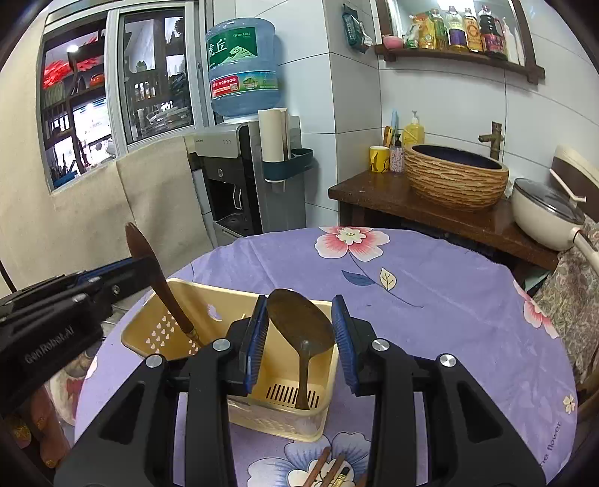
What distance is the point at (414,182) from the camera at, in centimetres? Format: JSON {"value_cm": 63.3}
Based on this photo, what's the distance between the point at (373,245) and the point at (459,148), in centimetres? Format: JSON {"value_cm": 72.9}
Please determine how far apart the point at (465,190) and the point at (414,182) are. Give it in centimetres. Format: JSON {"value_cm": 17.4}
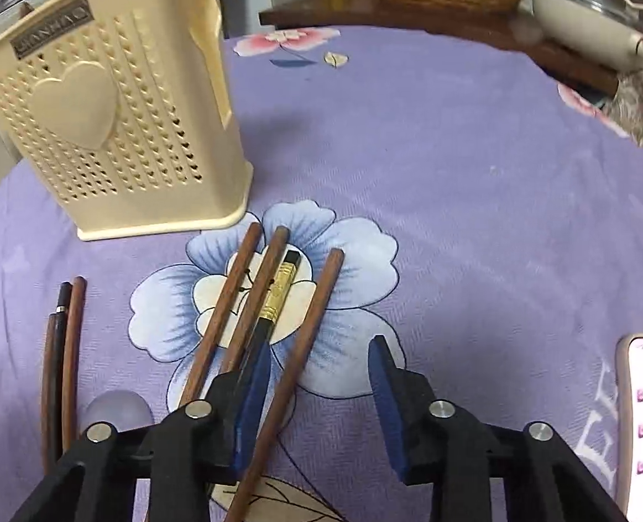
What distance is the point at (430,56) from the camera at, in centimetres? Format: JSON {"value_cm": 34.3}
Based on this photo, what's the distance between the point at (508,357) and the point at (75,40), in centimetres? Format: JSON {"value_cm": 23.5}
Please determine how far apart the point at (430,56) and the point at (468,35) are. Give it in centimetres. Format: JSON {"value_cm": 25.7}
